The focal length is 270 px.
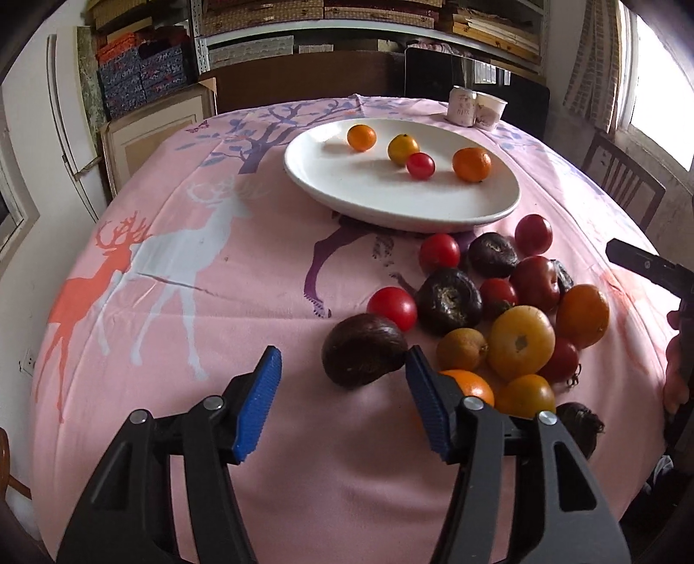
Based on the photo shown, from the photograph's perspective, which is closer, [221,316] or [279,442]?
[279,442]

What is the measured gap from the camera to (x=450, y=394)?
7.9 centimetres

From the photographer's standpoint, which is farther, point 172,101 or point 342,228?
point 172,101

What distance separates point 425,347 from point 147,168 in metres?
0.49

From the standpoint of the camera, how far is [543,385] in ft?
0.32

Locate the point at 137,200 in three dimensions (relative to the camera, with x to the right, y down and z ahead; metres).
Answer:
(-0.272, -0.113, 0.261)

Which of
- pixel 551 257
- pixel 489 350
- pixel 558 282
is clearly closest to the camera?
pixel 489 350

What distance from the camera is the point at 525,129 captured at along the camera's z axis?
1088mm

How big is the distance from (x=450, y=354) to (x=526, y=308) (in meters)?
0.05

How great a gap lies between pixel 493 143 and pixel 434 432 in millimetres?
533

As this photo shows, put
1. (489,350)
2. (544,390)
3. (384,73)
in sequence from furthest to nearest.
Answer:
(384,73)
(489,350)
(544,390)

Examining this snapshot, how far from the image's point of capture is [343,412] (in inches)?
4.94

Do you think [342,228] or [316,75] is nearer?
[342,228]

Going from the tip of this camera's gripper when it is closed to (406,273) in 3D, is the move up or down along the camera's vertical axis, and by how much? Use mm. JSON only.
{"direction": "up", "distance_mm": 44}

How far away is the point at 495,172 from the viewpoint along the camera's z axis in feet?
0.84

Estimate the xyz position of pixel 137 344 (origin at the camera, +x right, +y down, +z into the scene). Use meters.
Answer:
(-0.140, 0.040, 0.139)

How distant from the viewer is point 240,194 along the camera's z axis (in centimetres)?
25.8

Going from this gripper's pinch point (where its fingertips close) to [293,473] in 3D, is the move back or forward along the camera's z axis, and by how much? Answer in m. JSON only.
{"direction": "back", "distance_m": 0.029}

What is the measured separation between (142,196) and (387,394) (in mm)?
365

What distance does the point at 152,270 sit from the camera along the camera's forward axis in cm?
18.5

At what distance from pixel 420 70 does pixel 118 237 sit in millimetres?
1294

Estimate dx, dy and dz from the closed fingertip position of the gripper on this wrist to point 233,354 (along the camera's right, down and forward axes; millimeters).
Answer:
(-64, 6, 14)

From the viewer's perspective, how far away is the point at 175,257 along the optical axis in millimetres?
195

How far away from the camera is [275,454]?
4.26 inches

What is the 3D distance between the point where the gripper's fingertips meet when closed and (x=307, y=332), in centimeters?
3.5

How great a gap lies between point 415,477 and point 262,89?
1335mm

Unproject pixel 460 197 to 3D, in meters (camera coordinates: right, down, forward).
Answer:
(0.122, -0.091, 0.247)
